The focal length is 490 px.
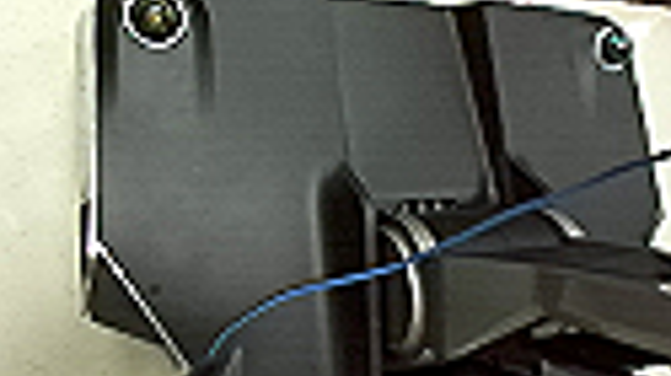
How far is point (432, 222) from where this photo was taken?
40.2 cm

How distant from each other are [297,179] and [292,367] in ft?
0.530

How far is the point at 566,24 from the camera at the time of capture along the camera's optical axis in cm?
61.1

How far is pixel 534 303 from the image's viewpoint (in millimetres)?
307

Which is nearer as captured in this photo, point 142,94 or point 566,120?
point 142,94

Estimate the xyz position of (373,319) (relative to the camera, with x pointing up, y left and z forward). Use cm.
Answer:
(-10.9, -3.1, 41.0)

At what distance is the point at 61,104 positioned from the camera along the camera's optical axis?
24.78 inches

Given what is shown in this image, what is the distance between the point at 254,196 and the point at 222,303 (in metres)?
0.095

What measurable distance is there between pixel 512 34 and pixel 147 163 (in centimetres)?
43.4

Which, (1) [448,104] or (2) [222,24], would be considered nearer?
(2) [222,24]

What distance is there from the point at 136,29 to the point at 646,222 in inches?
24.74

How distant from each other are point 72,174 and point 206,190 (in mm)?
325

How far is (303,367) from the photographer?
1.374 ft

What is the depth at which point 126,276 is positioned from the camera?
1.272ft

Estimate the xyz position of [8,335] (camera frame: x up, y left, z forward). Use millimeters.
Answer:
(-191, 423, 617)

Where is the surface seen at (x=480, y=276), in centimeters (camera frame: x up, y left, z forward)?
(-6.2, -10.0, 34.8)

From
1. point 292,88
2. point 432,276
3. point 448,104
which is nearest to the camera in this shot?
point 432,276

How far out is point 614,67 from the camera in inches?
24.59

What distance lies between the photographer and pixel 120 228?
0.394m

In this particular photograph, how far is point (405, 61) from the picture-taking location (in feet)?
1.810

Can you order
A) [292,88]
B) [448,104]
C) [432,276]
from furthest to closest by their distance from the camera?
[448,104], [292,88], [432,276]

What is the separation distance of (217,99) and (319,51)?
0.368ft

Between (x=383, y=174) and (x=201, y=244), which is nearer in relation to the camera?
(x=201, y=244)
